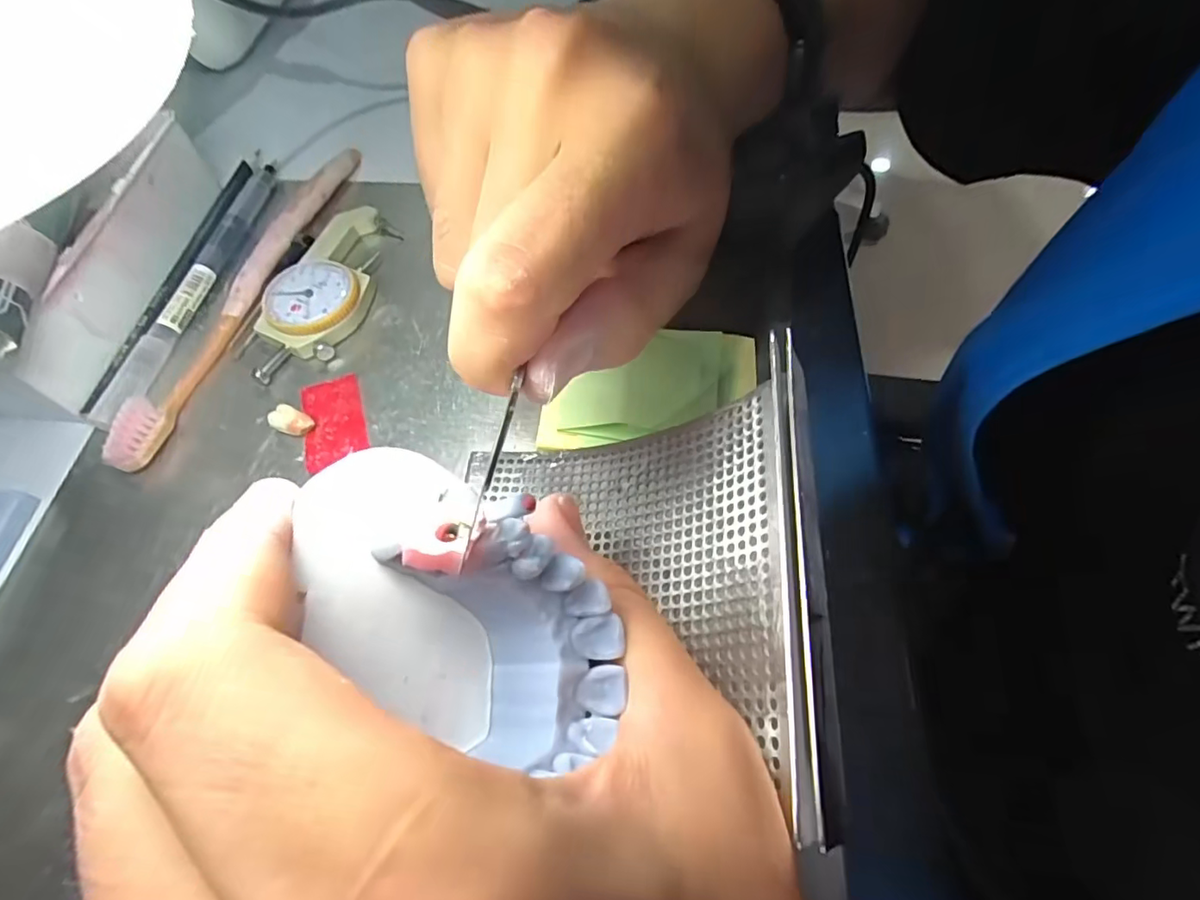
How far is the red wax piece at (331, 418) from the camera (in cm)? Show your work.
Edge pixels: (354, 374), (311, 475)
Real size across the view ~ 4.1 cm
Size in pixels = sqrt((354 - 311)**2 + (475 - 374)**2) = 110 px
Focal length ~ 560 px
Depth = focal length * real size / size in pixels = 560 * 4.1 / 110 = 20.9 cm
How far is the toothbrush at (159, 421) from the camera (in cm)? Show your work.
Edge pixels: (349, 148), (122, 471)
Real size across the view ~ 16.7 cm
Size in pixels = sqrt((349 - 122)**2 + (471 - 148)**2) = 395 px
Depth = focal length * real size / size in pixels = 560 * 16.7 / 395 = 23.7 cm
